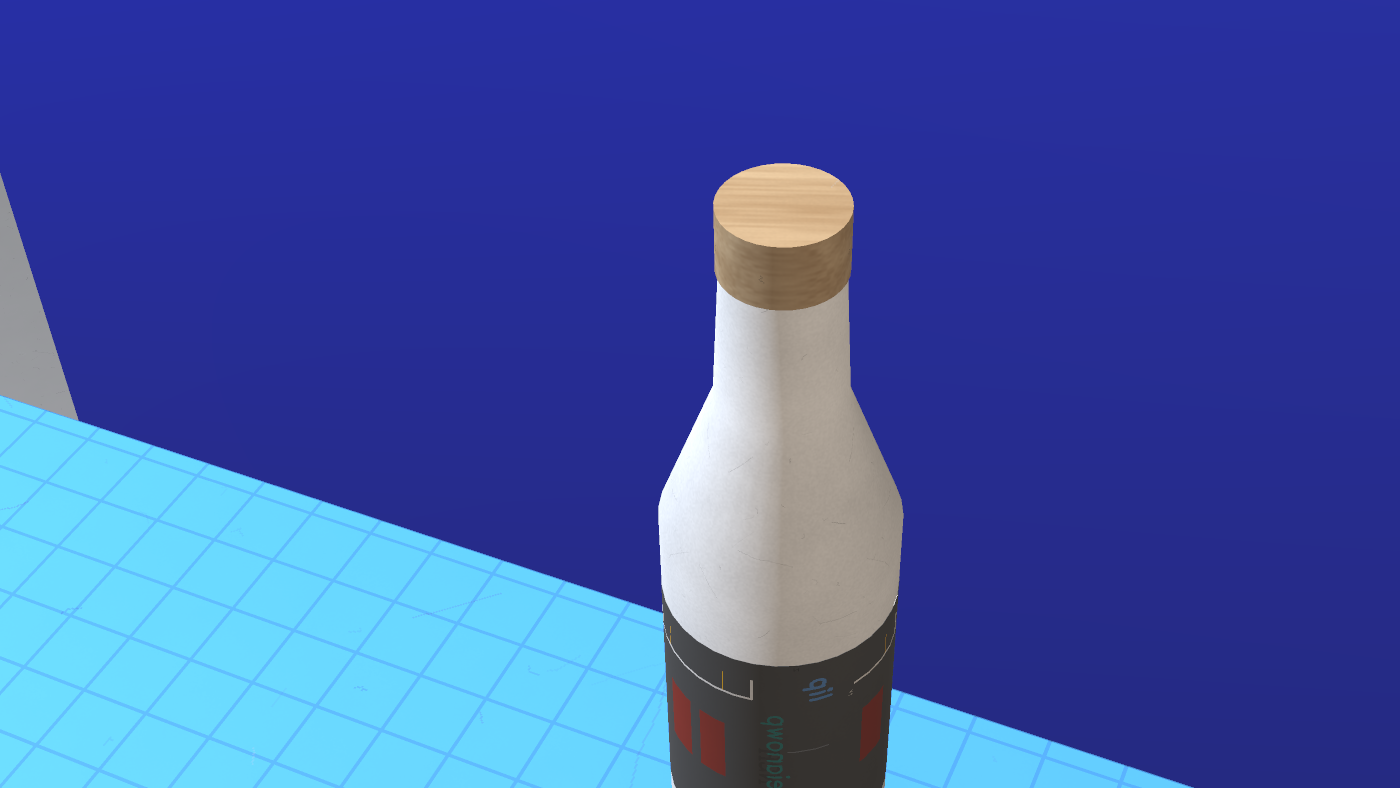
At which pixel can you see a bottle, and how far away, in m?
[780, 514], 0.451 m

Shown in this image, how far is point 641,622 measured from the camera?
0.639 metres

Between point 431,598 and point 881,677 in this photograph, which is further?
point 431,598

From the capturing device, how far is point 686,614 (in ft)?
1.571

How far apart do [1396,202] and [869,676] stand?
0.447 meters

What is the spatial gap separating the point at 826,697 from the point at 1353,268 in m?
0.469

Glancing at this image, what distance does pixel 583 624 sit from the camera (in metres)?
0.639

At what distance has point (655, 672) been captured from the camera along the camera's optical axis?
0.623 meters

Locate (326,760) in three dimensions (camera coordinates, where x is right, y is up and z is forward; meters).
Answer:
(-0.114, -0.112, 0.600)

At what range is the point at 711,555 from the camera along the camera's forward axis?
0.461 m

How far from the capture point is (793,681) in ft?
1.570

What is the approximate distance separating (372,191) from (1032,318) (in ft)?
1.242

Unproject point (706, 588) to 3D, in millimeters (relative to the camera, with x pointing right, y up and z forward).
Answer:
(2, -46, 465)

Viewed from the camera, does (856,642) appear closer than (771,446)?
No

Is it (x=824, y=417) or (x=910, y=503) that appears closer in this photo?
(x=824, y=417)

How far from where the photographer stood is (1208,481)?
969 mm

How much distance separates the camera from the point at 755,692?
1.582 feet

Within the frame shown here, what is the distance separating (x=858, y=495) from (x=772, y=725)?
70mm
